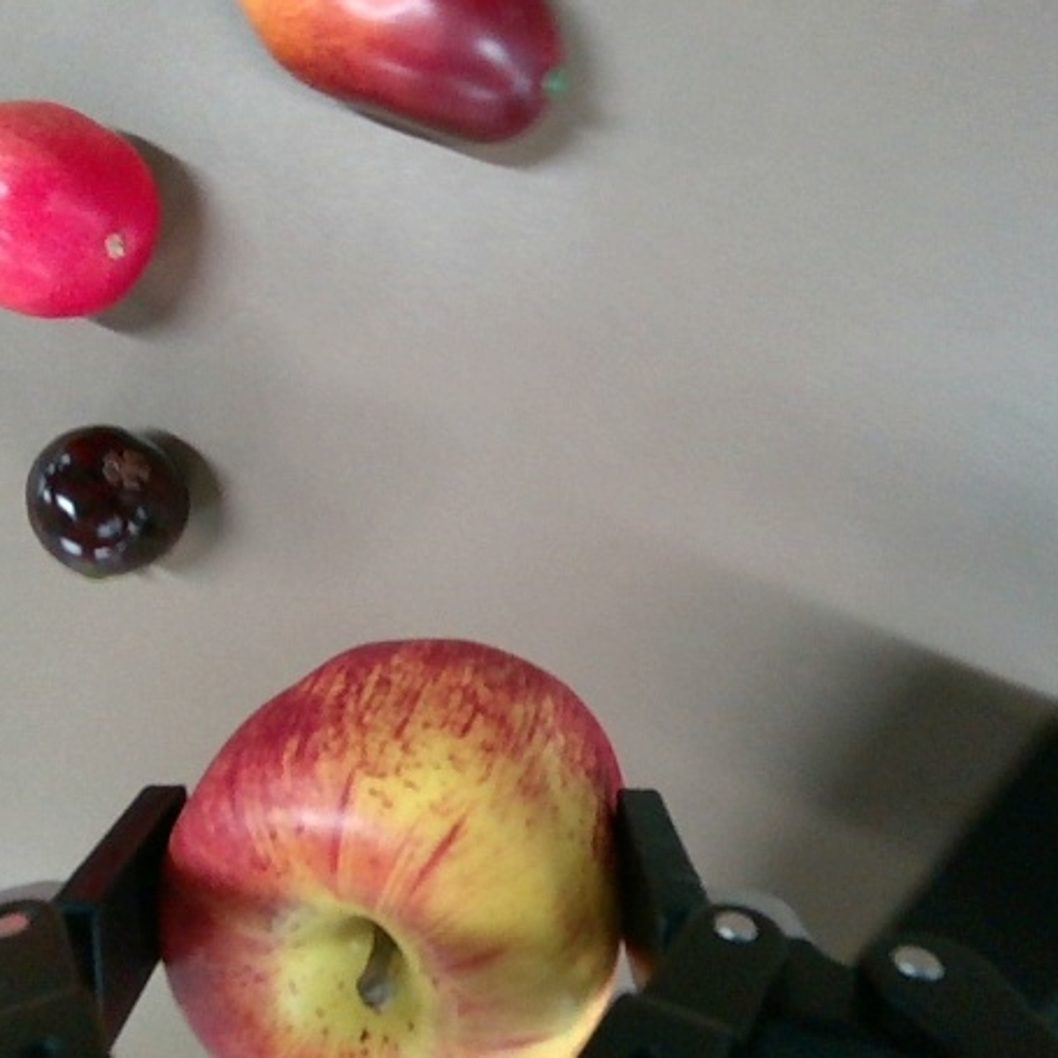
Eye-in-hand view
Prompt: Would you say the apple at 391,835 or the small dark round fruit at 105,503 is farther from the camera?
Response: small dark round fruit

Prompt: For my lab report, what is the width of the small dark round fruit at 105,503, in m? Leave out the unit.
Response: 0.057

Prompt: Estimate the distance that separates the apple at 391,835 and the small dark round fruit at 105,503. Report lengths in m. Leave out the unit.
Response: 0.252

